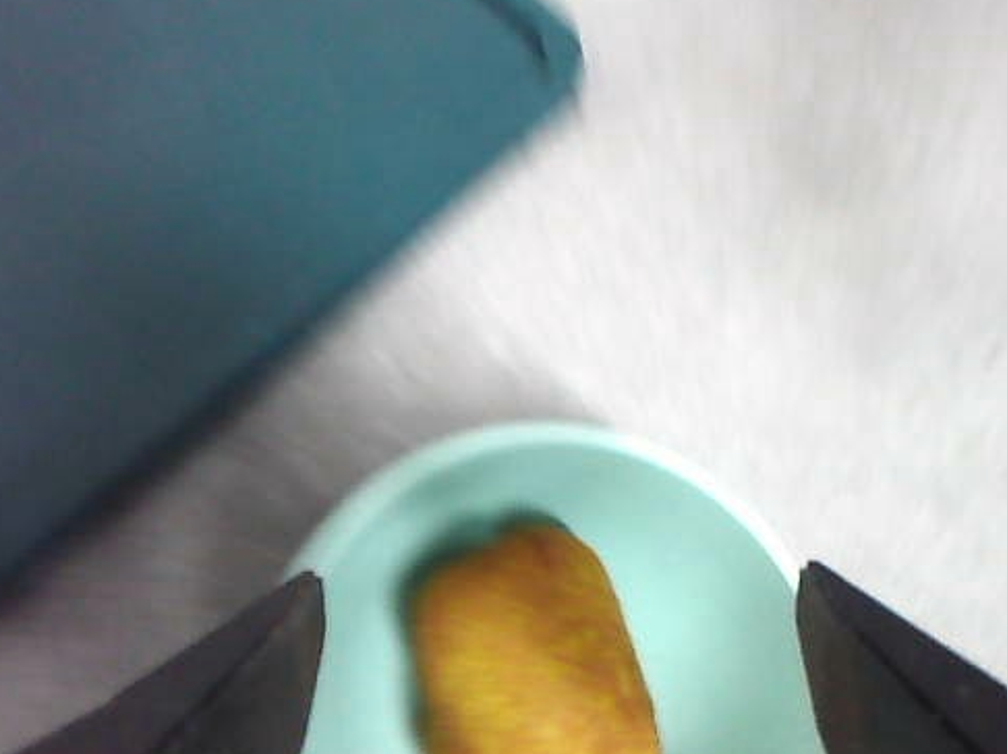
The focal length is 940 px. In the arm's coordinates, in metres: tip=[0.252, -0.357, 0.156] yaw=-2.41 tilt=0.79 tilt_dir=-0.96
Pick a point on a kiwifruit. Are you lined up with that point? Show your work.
Kiwifruit: at (533, 688)
Where the gripper would land if lowered straight down: (521, 672)
Gap right in the picture ≈ 0.002 m
Gap up in the picture ≈ -0.003 m
Picture right, in the arm's axes = (cos(yaw), sin(yaw)) = (cos(-2.41), sin(-2.41)) = (-0.744, -0.668)
Picture up, in the arm's axes = (-sin(yaw), cos(yaw)) = (0.668, -0.744)
Move = gap right · picture right + gap up · picture up = 0.002 · (-0.744, -0.668) + (-0.003) · (0.668, -0.744) = (-0.003, 0.001) m
Target = tip + move = (0.252, -0.357) + (-0.003, 0.001) = (0.249, -0.356) m
Distance to move = √((-0.003)² + 0.001²) = 0.003 m
Lined up (within 0.02 m)? 0.003 < 0.02, so yes
